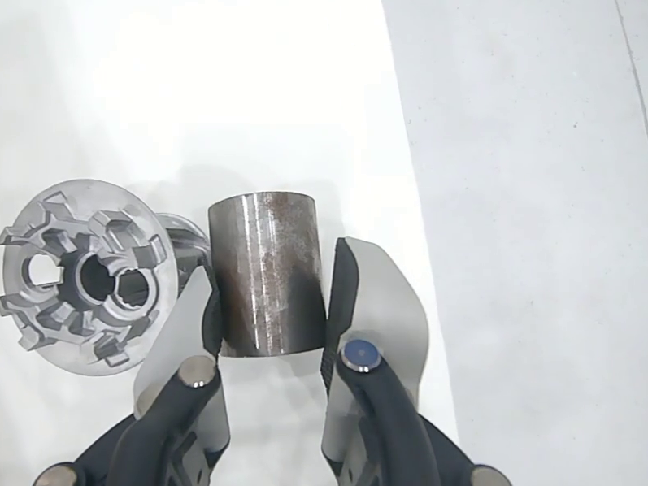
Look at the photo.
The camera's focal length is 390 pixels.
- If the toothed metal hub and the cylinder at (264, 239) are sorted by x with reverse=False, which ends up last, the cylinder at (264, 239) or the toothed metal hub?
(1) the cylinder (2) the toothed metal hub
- 1
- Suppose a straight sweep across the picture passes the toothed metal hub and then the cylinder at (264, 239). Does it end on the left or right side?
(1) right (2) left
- 1
